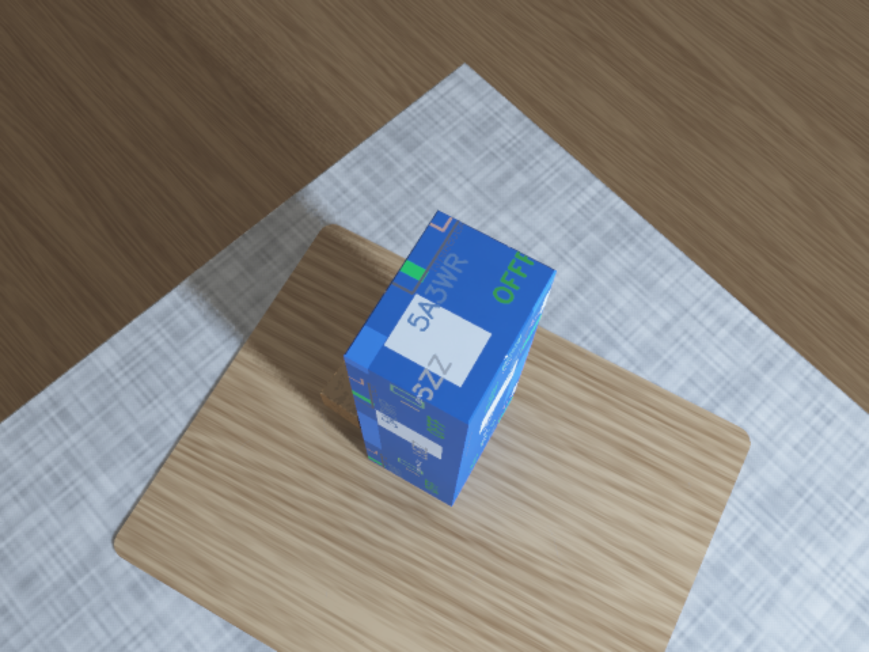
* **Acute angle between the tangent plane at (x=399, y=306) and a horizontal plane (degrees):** 0
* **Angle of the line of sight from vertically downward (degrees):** 21
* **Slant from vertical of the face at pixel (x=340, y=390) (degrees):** 90
